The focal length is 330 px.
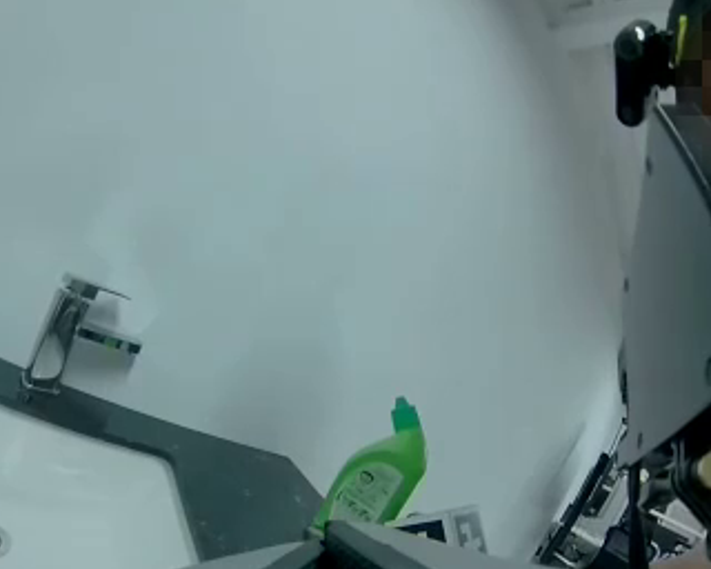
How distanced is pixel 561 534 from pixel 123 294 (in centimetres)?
316.9

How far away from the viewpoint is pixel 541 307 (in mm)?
1321

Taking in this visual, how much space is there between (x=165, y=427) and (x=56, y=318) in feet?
0.831

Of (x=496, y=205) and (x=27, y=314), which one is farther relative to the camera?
(x=496, y=205)

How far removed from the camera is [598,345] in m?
2.034

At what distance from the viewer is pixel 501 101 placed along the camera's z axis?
100.8 centimetres

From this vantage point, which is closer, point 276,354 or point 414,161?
point 276,354

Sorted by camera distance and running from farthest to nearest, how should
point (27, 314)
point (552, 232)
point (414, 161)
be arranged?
1. point (552, 232)
2. point (414, 161)
3. point (27, 314)

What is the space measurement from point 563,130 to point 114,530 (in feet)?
5.873

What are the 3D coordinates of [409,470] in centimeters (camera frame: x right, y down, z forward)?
(6.3, 19.9, 32.7)

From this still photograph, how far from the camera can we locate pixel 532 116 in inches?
44.74

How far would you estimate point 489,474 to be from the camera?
4.237ft

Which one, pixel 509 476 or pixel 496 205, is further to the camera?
pixel 509 476

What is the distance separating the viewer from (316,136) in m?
0.646

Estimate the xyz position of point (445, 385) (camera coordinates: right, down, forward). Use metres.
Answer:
(0.280, 0.300, 0.981)

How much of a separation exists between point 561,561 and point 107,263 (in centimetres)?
346.9

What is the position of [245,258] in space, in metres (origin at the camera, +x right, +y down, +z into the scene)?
(-0.193, -0.050, 0.584)

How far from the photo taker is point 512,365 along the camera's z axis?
123.2cm

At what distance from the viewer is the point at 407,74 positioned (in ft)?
2.524

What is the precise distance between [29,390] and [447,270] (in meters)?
0.931

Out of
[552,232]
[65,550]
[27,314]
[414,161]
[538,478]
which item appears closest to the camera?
[65,550]

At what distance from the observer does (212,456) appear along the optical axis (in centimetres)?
46.9

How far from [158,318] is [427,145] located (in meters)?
0.714
